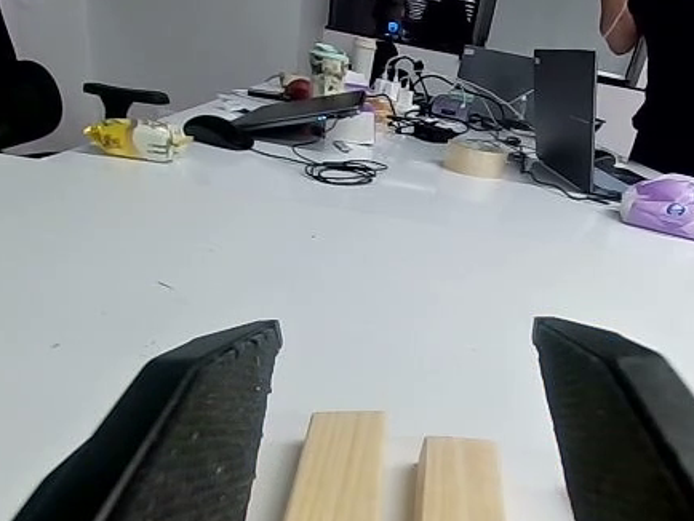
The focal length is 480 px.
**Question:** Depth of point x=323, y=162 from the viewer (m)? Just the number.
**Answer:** 0.736

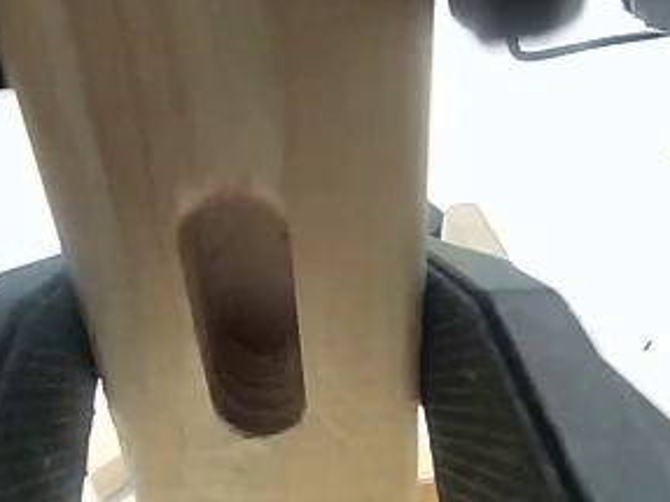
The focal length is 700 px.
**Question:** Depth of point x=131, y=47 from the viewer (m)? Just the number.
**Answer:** 0.060

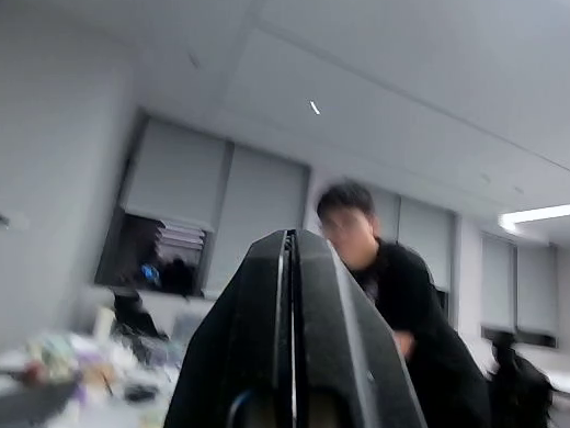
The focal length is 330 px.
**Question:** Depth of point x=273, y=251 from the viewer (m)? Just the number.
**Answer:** 0.082

